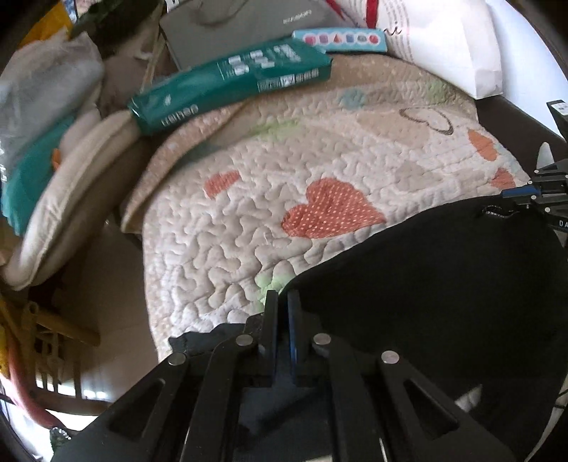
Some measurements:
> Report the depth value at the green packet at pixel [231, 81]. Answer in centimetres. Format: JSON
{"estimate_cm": 25.4}
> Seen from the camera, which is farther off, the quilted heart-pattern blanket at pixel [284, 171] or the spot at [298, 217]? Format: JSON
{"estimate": "quilted heart-pattern blanket at pixel [284, 171]"}
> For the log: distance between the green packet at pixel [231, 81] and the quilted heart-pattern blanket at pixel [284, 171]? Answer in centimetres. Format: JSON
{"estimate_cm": 17.1}
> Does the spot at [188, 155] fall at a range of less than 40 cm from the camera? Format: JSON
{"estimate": true}
